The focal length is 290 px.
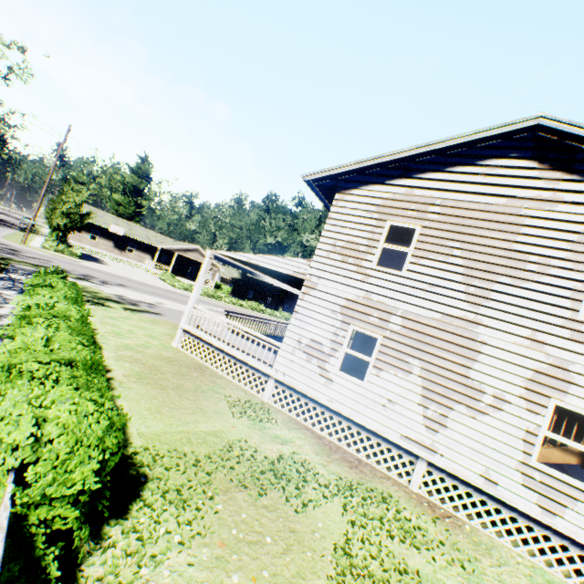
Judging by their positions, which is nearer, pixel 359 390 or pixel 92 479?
pixel 92 479

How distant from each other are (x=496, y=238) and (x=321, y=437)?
748 centimetres

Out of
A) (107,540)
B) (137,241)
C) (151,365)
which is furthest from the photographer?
(137,241)

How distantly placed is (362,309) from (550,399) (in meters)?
4.84

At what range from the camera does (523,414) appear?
6891 millimetres

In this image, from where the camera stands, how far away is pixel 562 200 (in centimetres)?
735

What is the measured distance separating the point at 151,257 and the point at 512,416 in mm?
49656

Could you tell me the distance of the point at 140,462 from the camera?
5.07 metres

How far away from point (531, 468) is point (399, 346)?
3.84 meters

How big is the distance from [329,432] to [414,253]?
623 centimetres

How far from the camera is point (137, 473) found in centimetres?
482

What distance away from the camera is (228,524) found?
4488 millimetres

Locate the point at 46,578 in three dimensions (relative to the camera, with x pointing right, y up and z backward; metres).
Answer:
(-2.54, -2.95, -3.02)

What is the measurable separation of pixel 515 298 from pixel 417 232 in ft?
10.1

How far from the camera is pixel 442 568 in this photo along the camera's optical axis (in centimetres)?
518

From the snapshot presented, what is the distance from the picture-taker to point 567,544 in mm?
6230

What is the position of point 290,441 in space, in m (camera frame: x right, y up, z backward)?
(-0.04, -4.02, -7.87)

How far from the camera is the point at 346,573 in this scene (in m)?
4.30

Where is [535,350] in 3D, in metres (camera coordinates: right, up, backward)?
(5.85, -1.41, -7.02)

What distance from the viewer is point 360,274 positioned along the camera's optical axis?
9.39m

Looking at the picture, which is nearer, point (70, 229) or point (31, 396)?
point (31, 396)

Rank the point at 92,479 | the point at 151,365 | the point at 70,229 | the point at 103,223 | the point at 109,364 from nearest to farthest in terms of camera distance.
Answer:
the point at 92,479
the point at 109,364
the point at 151,365
the point at 70,229
the point at 103,223

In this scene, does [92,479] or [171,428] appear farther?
[171,428]
